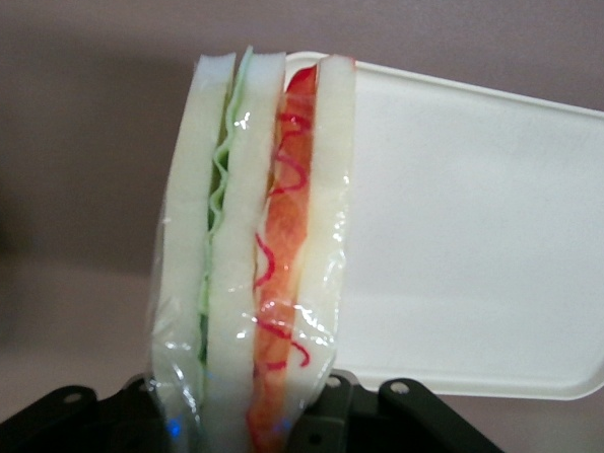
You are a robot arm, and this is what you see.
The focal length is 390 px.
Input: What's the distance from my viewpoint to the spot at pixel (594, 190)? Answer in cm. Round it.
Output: Its depth is about 30 cm.
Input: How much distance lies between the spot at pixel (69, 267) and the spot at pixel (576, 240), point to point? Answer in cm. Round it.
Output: roughly 39 cm
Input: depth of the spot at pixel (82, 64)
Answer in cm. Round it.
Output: 22 cm or so.
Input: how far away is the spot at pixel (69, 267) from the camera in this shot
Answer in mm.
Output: Its depth is about 282 mm.
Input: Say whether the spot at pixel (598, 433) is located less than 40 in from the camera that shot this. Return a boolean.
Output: True
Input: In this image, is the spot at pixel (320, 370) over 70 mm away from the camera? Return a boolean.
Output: True
